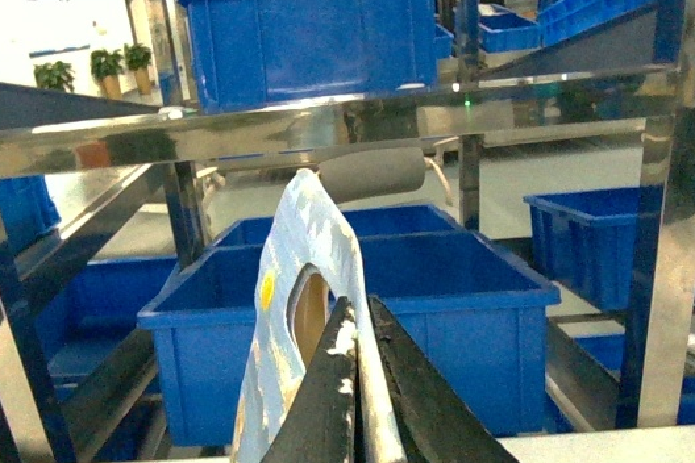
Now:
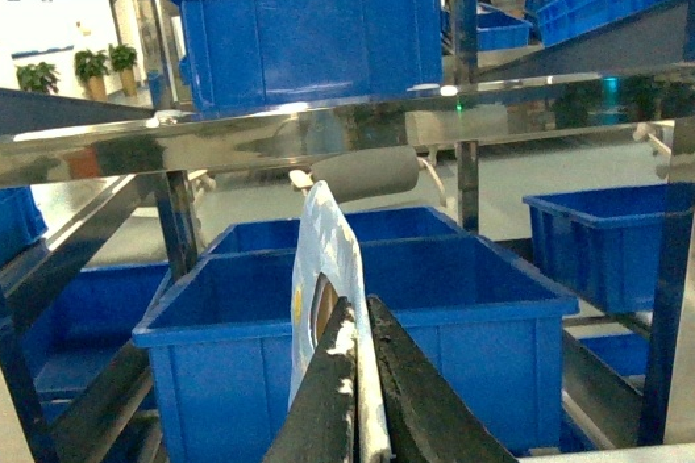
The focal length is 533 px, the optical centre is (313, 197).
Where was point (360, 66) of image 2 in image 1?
[358, 66]
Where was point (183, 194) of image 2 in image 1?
[192, 190]
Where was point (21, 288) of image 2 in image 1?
[36, 274]
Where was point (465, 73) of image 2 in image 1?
[467, 73]
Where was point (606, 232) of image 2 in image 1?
[601, 230]
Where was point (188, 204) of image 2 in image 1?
[197, 201]
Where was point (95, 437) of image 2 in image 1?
[103, 416]
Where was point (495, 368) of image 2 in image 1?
[480, 355]
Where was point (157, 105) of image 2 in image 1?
[166, 103]
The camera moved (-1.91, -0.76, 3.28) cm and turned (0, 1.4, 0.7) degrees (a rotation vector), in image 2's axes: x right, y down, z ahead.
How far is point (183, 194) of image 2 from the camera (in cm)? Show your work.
In image 1: (192, 190)
Lens distortion: small
Without the rotation = (192, 190) rotated by (0, -1.4, -0.7) degrees = (178, 192)
Shift in x = 178 - 183 = -5 px, too small to triangulate
Depth by eye ≈ 116.3 cm
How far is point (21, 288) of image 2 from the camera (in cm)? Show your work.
In image 1: (36, 274)
Lens distortion: small
Without the rotation = (36, 274) rotated by (0, -1.4, -0.7) degrees = (20, 279)
Shift in y = 279 - 288 = -9 px, too small to triangulate
Depth by eye ≈ 63.8 cm
